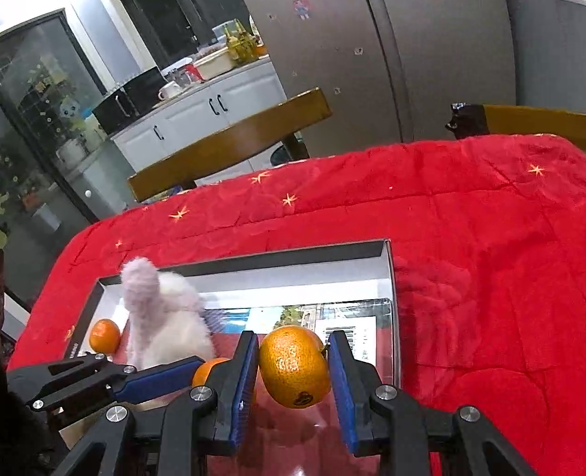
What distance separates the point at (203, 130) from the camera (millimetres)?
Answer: 1551 mm.
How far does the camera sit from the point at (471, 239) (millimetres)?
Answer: 187 mm.
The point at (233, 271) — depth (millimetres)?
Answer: 220 mm.
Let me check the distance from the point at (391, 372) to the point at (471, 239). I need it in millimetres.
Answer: 119 mm.
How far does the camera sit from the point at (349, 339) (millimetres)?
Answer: 166 mm.
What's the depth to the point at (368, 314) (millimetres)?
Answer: 173 mm.
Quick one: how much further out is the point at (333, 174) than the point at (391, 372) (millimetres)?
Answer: 163 mm.
